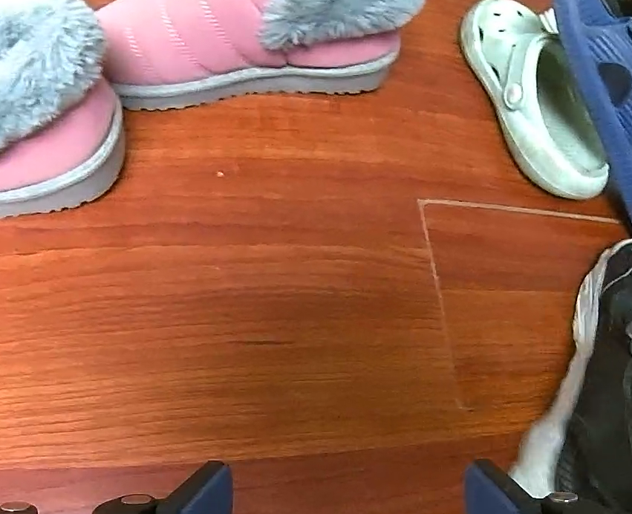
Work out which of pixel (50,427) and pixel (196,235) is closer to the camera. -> Of pixel (50,427) and pixel (196,235), the camera is closer to pixel (50,427).
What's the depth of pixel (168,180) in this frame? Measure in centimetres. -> The distance between the lens and pixel (168,180) is 28.8 cm.
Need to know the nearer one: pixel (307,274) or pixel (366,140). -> Of pixel (307,274) and pixel (366,140), the shallower in depth is pixel (307,274).
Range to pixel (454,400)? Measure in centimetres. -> The distance from the camera to pixel (454,400) comes out to 26.7 cm.
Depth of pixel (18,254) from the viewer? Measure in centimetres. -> Pixel (18,254) lies at roughly 25.0 cm from the camera.
